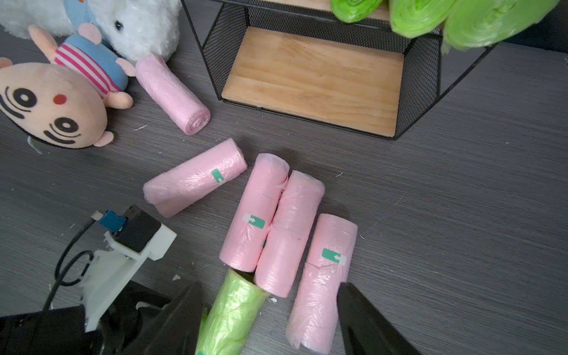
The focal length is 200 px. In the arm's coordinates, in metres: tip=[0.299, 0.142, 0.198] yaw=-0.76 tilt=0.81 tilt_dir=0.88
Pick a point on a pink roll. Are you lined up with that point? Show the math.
Pink roll: at (245, 238)
Where the gripper would land, going straight down: (284, 271)
Offset right in the picture ≈ -0.045 m
Offset up in the picture ≈ 0.033 m
Picture right, in the arm's axes = (cos(yaw), sin(yaw)) = (cos(-0.76), sin(-0.76)) = (0.725, -0.689)
Picture up, in the arm's axes = (-sin(yaw), cos(yaw)) = (0.689, 0.725)
Move = offset right × picture right + offset up × picture up = -0.045 × (0.725, -0.689) + 0.033 × (0.689, 0.725) = (-0.010, 0.055) m
New position = tip + move = (0.299, 0.142) + (-0.010, 0.055) = (0.289, 0.197) m
Distance to move = √((-0.010)² + 0.055²) = 0.056 m
Lined up (within 0.02 m)? 0.056 ≥ 0.02, so no
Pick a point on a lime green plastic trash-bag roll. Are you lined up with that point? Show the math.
Lime green plastic trash-bag roll: at (239, 301)
Where the gripper would land, going straight down: (284, 271)
Offset right in the picture ≈ -0.049 m
Offset up in the picture ≈ -0.028 m
Picture right, in the arm's axes = (cos(yaw), sin(yaw)) = (cos(-0.76), sin(-0.76)) = (0.725, -0.689)
Picture up, in the arm's axes = (-sin(yaw), cos(yaw)) = (0.689, 0.725)
Move = offset right × picture right + offset up × picture up = -0.049 × (0.725, -0.689) + (-0.028) × (0.689, 0.725) = (-0.055, 0.013) m
New position = tip + move = (0.299, 0.142) + (-0.055, 0.013) = (0.244, 0.155) m
Distance to move = √((-0.055)² + 0.013²) = 0.057 m
Lined up (within 0.02 m)? 0.057 ≥ 0.02, so no
